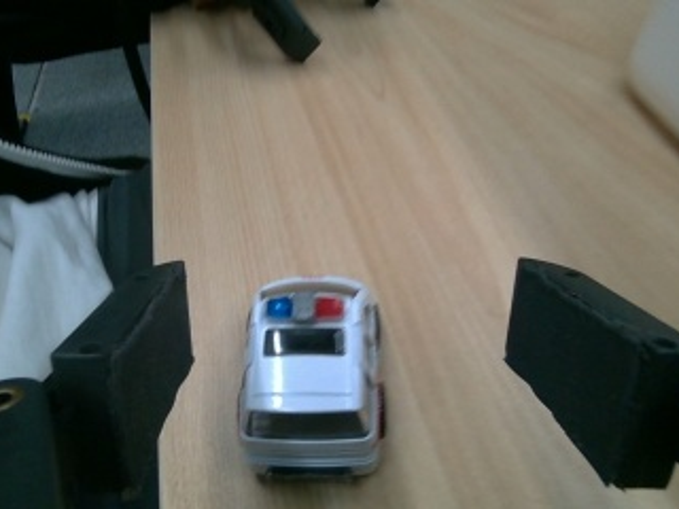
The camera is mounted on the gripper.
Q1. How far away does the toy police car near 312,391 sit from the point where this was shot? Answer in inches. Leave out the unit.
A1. 4.3

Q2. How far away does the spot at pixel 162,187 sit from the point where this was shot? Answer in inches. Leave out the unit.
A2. 8.3

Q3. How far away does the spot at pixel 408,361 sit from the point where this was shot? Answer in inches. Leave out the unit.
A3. 6.1

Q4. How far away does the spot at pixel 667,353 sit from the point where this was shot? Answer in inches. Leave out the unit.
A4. 2.6

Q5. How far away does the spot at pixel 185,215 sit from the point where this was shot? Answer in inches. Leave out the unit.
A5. 7.9

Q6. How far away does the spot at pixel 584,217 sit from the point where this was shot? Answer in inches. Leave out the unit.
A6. 7.7

